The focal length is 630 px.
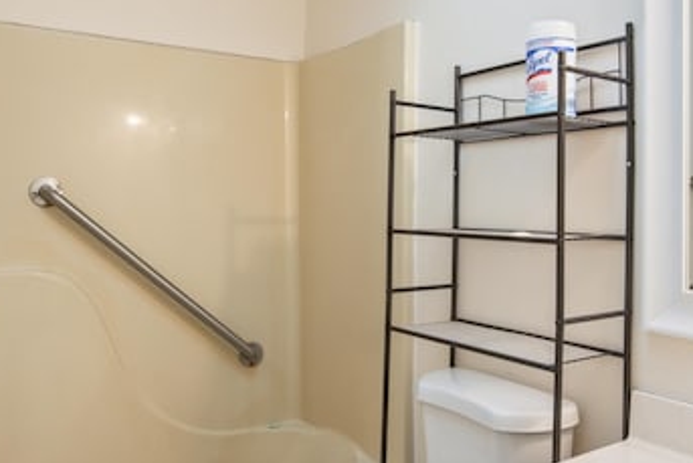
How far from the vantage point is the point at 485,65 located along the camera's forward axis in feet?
5.11

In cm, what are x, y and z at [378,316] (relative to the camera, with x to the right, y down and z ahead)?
(10, 26, 196)

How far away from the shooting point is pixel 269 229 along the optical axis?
241cm

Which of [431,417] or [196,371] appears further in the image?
[196,371]

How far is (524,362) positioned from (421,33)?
3.38 ft

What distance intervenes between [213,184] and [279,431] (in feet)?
3.00

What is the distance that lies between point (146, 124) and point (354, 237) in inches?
31.6

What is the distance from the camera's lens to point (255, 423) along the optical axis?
234 cm

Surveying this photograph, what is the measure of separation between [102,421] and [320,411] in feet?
2.32

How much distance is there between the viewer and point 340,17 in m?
2.20

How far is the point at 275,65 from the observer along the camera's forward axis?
7.91 feet

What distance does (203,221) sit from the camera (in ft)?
7.50

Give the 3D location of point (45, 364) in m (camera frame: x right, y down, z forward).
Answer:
(-0.90, 0.40, 2.00)

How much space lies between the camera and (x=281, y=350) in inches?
94.6

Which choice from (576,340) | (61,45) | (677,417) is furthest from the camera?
(61,45)

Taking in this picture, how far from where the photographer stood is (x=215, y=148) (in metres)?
2.30

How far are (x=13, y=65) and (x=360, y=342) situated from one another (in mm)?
1359

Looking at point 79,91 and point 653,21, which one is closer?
point 653,21

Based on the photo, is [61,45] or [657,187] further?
[61,45]

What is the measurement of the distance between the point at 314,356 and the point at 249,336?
248 millimetres

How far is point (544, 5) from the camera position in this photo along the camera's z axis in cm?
139

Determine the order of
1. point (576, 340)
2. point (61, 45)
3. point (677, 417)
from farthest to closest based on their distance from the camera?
point (61, 45) → point (576, 340) → point (677, 417)

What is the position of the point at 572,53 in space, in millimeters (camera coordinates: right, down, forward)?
(451, -354, 1218)
